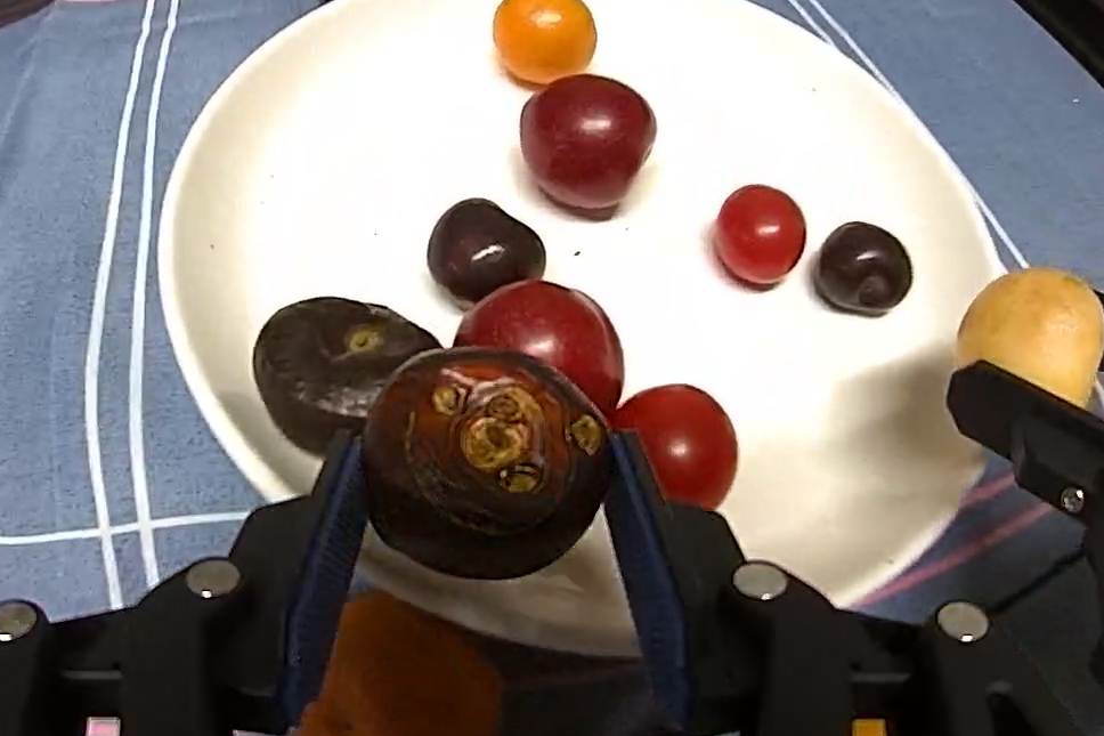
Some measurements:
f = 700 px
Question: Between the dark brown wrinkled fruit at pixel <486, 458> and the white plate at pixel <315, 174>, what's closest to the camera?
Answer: The dark brown wrinkled fruit is closer.

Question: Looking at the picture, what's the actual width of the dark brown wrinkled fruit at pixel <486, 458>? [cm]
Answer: I'd put it at 4.0 centimeters.

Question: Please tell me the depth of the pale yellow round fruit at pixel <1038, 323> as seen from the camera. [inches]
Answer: That's 4.4 inches.

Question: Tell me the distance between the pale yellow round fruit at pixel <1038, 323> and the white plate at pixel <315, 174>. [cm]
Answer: They're about 20.4 centimeters apart.

